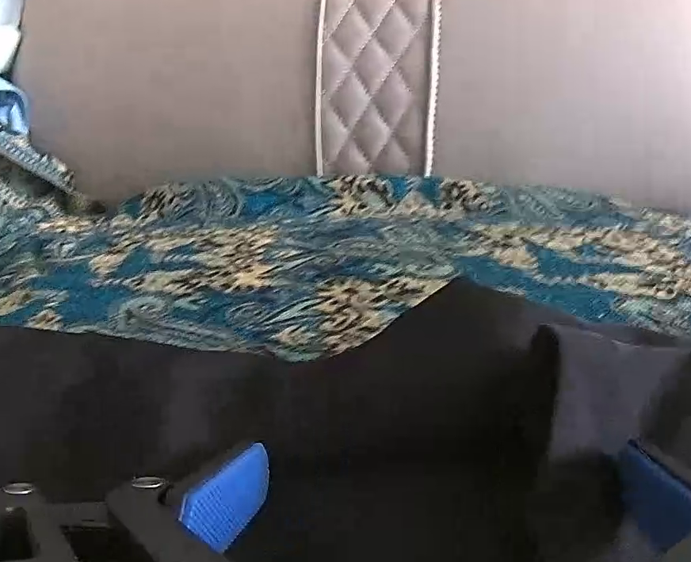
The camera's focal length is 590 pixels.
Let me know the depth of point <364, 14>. Roughly 40.4 centimetres
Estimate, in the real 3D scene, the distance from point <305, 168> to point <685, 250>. Roughly 27.0 centimetres
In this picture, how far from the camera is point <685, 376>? Roughly 15.4 centimetres
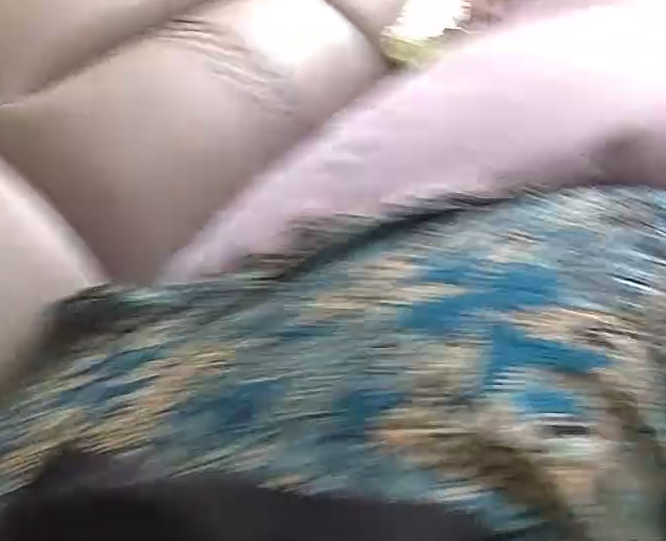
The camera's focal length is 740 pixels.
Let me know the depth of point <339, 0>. Roughly 122.2 centimetres
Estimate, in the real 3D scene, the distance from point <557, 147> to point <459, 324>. Roughly 23.8 centimetres
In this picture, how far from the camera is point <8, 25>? Roughly 79.3 centimetres
